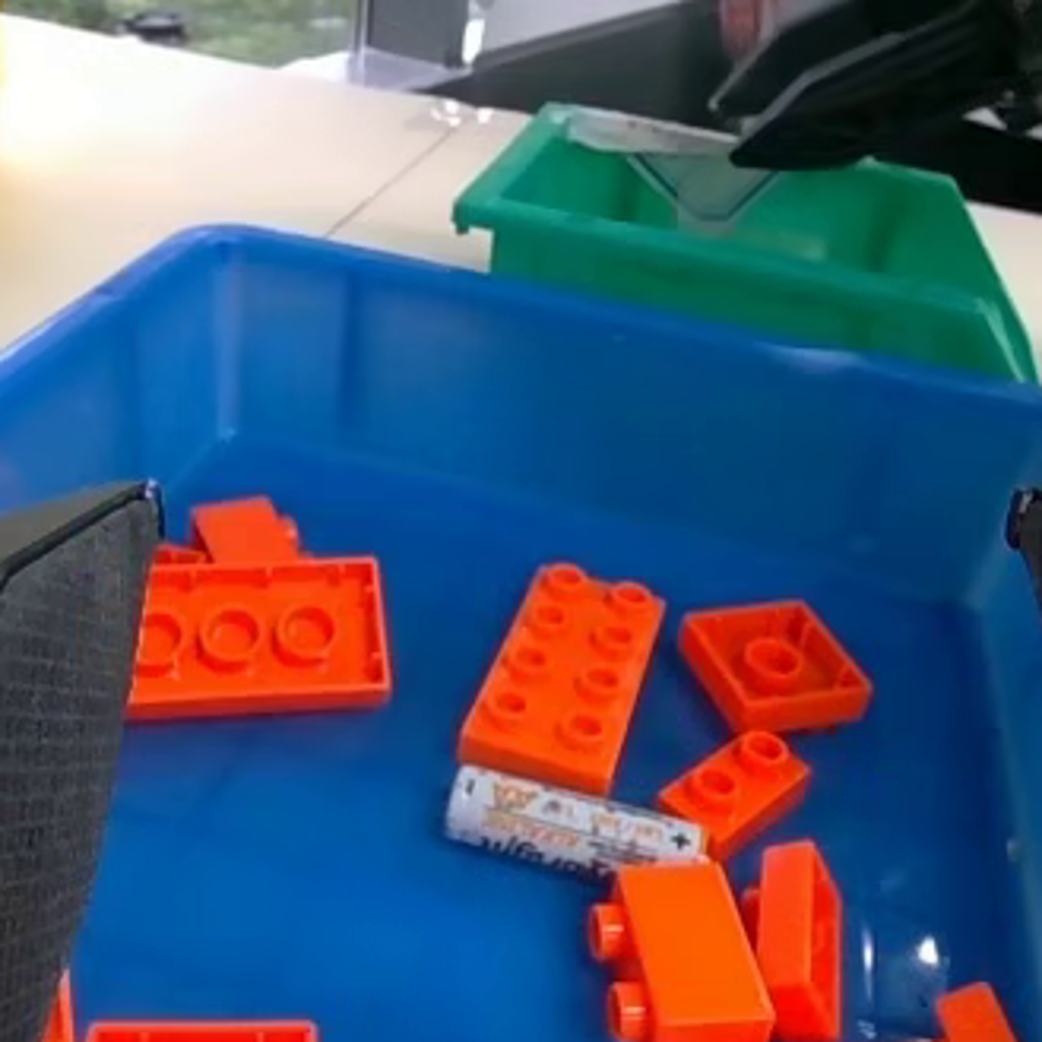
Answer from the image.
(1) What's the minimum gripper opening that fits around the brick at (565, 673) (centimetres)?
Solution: Approx. 3 cm
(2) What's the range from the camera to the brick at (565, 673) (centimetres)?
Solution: Approx. 26 cm
